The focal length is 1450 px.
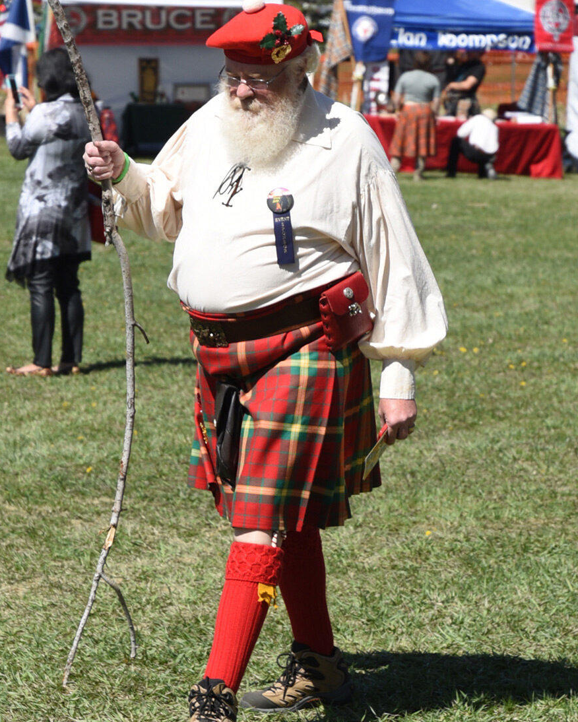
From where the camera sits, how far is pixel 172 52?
84.1 feet

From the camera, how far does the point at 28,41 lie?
1468cm

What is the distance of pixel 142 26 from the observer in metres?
25.0

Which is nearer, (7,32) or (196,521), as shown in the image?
(196,521)

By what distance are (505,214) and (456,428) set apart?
32.2 ft

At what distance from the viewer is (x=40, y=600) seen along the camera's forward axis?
4.84 m

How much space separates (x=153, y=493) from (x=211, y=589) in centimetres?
121

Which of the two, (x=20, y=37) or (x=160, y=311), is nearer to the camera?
(x=160, y=311)

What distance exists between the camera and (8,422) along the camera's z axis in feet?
23.8

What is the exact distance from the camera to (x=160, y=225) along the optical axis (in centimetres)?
399

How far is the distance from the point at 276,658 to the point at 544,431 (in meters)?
3.25

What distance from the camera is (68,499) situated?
19.8 feet

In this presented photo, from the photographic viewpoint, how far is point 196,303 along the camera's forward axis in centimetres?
371

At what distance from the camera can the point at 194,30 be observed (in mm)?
25443

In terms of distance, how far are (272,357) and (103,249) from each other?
10033mm

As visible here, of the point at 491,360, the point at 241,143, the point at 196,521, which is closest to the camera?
the point at 241,143

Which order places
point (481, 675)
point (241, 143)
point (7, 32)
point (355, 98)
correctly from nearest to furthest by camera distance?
point (241, 143), point (481, 675), point (7, 32), point (355, 98)

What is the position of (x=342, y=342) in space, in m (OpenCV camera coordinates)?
(0.13, -0.05, 3.65)

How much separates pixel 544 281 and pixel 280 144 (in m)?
8.81

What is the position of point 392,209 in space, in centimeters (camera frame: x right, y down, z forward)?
(26, -39, 371)

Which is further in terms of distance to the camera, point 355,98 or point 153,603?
point 355,98

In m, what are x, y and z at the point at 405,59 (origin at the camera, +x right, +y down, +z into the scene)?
(1.96, -5.06, 24.29)

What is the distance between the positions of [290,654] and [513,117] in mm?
20446
